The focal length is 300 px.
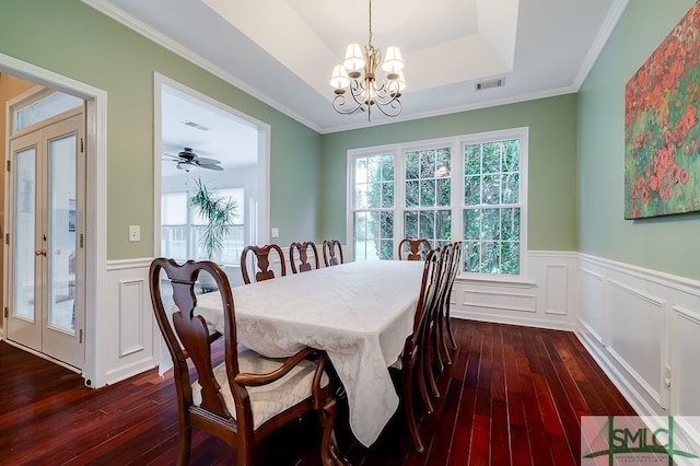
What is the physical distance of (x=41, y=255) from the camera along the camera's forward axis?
272cm

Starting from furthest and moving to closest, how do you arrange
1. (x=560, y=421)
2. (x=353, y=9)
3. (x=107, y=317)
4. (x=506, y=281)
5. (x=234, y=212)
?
1. (x=234, y=212)
2. (x=506, y=281)
3. (x=353, y=9)
4. (x=107, y=317)
5. (x=560, y=421)

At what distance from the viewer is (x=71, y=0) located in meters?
2.05

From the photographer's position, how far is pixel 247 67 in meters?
3.07

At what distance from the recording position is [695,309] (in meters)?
1.42

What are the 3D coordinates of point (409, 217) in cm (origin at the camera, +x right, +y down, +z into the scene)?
(88, -23, 441)

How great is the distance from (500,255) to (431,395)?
2.42m

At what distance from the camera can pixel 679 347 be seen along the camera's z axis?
1.54m

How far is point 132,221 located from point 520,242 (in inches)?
163

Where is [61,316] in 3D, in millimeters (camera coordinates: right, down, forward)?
(-2505, 727, 2609)

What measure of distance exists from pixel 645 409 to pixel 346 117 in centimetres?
424

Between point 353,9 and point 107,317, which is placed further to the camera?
point 353,9

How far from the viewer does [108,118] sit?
2.27 m

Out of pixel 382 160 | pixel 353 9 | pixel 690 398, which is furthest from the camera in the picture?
pixel 382 160

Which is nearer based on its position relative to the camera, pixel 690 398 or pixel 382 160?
pixel 690 398

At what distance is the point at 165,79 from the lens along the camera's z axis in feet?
8.60

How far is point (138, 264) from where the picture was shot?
8.03 ft

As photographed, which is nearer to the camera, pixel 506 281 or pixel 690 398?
pixel 690 398

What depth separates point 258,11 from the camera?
261 cm

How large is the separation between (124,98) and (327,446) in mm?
2804

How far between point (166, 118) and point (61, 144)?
2.16 meters

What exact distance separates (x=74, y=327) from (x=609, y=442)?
12.4 feet

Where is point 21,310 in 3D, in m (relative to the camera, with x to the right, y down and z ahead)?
(-3.16, 0.74, 2.88)
